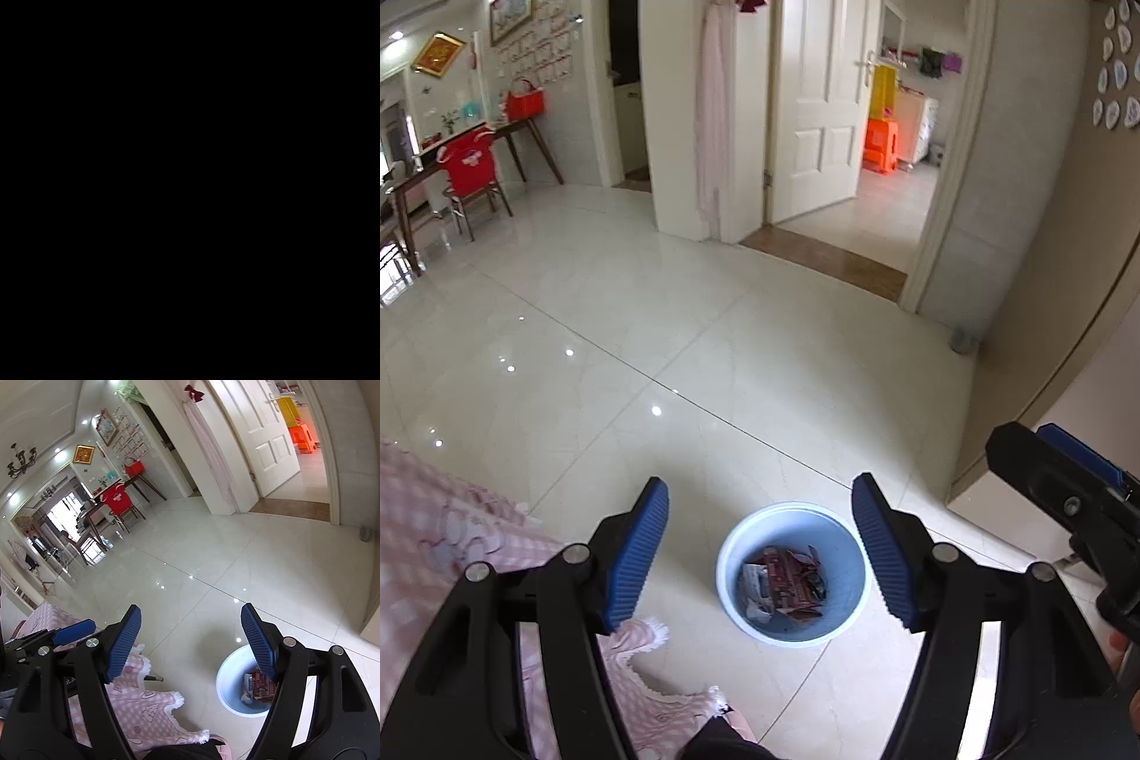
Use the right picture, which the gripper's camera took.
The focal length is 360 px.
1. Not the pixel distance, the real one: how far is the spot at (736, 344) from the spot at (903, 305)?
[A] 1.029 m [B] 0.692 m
B
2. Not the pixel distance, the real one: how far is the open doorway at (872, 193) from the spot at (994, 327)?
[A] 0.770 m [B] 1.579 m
B
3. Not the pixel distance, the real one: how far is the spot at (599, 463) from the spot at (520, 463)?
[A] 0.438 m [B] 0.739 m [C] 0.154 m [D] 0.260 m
D
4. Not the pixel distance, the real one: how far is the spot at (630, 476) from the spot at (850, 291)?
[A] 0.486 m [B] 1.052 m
B
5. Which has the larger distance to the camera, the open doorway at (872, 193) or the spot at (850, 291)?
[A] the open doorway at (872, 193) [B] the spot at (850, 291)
A
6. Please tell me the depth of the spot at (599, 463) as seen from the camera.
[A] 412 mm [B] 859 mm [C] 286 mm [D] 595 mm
B
